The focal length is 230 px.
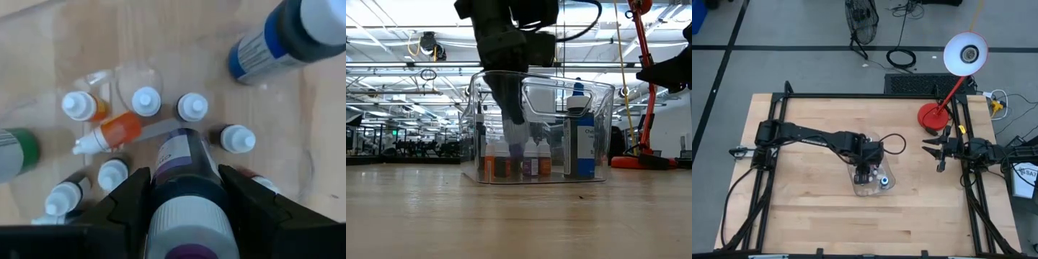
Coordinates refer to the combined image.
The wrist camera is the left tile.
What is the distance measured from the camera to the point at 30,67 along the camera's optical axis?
16.9 centimetres

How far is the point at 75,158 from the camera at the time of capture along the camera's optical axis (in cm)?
17.5

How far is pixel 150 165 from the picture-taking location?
180mm

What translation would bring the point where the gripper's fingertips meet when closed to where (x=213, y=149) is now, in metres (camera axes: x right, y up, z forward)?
(0.028, 0.004, 0.074)

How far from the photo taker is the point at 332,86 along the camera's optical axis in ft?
0.63

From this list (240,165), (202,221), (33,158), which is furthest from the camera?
(240,165)

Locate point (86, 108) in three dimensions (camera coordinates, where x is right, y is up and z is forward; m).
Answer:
(-0.051, 0.012, 0.134)

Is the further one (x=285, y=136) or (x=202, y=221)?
(x=285, y=136)

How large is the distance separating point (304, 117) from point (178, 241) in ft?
0.55

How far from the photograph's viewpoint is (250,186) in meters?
0.08

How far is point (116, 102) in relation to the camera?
176 mm

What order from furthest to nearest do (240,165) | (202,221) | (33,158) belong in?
(240,165) > (33,158) > (202,221)

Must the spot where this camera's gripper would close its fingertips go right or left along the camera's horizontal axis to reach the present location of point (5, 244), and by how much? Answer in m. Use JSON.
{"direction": "left", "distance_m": 0.030}

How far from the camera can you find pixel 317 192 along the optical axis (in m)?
0.19

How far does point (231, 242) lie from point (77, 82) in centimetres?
15.5

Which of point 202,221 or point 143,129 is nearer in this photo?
point 202,221

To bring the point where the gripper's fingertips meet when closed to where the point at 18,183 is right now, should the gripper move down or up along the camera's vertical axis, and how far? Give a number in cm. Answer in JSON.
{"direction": "down", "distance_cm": 2.2}

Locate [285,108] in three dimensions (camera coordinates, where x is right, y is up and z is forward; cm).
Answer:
(8.8, 1.7, 18.8)

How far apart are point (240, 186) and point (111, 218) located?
4.5 centimetres

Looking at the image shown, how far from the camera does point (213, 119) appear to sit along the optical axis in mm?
183

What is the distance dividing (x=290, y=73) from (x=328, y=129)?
0.05m

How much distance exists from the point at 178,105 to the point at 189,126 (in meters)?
0.04

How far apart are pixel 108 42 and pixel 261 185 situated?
0.15 metres

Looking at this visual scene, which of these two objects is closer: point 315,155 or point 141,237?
point 141,237

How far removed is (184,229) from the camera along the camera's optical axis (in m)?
0.07

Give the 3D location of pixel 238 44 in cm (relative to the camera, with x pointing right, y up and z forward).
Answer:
(4.5, 5.8, 16.2)

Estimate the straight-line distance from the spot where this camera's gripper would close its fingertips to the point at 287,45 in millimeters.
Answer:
78
